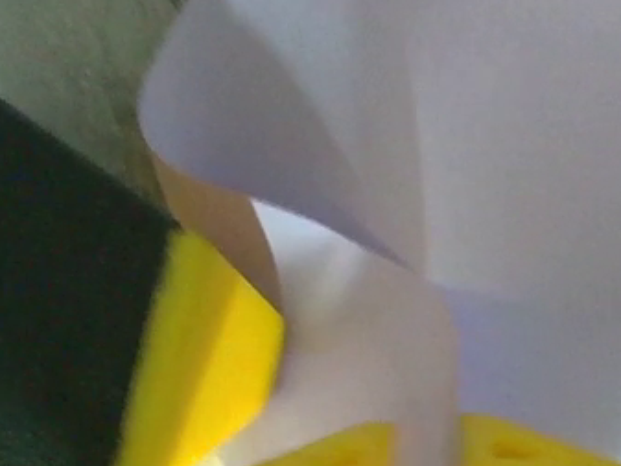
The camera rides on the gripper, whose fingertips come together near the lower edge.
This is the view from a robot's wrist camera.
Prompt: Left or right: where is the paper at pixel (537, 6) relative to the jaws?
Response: Going by the photo, right.

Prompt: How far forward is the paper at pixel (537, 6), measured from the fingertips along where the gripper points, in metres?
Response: 0.042 metres forward.

